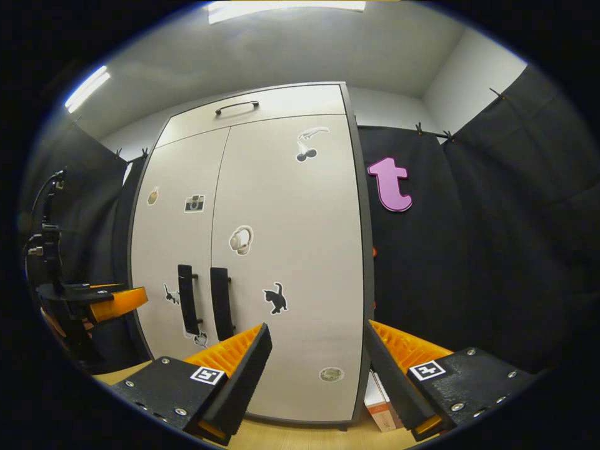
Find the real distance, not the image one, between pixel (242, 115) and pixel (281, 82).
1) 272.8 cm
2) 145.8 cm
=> 2
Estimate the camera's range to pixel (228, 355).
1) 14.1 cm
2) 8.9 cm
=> 2
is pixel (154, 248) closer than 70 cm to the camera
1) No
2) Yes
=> 2
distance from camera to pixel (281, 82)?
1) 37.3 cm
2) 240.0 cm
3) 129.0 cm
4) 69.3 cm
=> 3
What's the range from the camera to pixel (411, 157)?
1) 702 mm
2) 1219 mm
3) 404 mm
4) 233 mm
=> 1
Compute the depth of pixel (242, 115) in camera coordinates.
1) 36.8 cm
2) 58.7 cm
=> 1
